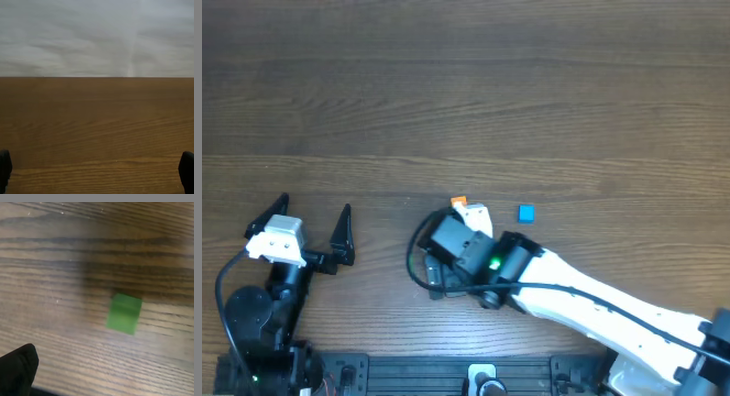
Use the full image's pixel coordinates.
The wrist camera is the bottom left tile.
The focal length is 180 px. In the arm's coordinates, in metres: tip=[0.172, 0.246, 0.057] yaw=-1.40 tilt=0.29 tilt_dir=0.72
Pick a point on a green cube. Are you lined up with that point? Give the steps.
Green cube: pixel (124, 314)
Spot straight below the gripper: (131, 323)
Gap right in the image ≈ -0.006 m
Gap up in the image ≈ 0.007 m
Image right, in the arm's axes = (cos(yaw), sin(yaw)) = (cos(-1.40), sin(-1.40)) = (0.170, -0.985)
Image up, in the arm's axes = (-sin(yaw), cos(yaw)) = (0.985, 0.170)
Move = gap right × image right + gap up × image up = -0.006 × (0.170, -0.985) + 0.007 × (0.985, 0.170) = (0.006, 0.007) m
Target = tip + move = (0.172, 0.246) + (0.006, 0.007) = (0.178, 0.253) m
Length of the move = √(0.006² + 0.007²) = 0.009 m
Lined up (within 0.02 m)? 0.009 < 0.02, so yes
